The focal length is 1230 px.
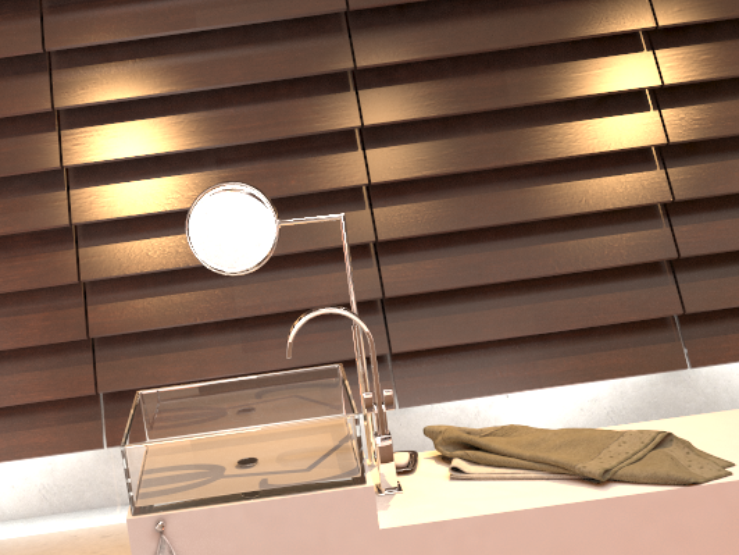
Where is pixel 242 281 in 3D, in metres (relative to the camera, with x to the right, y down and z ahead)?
(-0.42, 0.01, 4.09)

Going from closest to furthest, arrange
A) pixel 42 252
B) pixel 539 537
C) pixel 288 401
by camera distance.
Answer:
pixel 539 537 < pixel 288 401 < pixel 42 252

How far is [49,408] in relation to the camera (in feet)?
13.5

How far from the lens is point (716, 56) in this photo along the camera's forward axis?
4.09 meters

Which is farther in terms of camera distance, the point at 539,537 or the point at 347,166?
the point at 347,166

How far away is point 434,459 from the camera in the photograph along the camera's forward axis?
2456 mm

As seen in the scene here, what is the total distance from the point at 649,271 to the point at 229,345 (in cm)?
143

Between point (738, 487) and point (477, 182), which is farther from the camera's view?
point (477, 182)

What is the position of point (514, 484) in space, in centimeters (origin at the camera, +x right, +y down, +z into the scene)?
(26, 37, 229)

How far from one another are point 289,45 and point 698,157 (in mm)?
1406

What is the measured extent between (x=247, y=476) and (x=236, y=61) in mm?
2096

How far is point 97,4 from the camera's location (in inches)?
153

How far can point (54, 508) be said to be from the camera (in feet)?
14.1

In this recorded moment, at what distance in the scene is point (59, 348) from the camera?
4090 mm

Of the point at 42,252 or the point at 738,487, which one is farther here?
the point at 42,252

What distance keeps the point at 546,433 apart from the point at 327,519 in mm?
494

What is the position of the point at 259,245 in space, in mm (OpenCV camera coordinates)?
(-214, -62, 2377)

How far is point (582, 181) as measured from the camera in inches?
163

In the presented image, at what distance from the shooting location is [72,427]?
4098 millimetres

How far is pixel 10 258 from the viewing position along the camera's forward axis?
13.1 feet

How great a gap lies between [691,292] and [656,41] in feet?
2.77

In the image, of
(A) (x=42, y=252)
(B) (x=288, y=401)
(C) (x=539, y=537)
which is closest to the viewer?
(C) (x=539, y=537)

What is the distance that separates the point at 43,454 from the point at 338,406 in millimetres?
1935
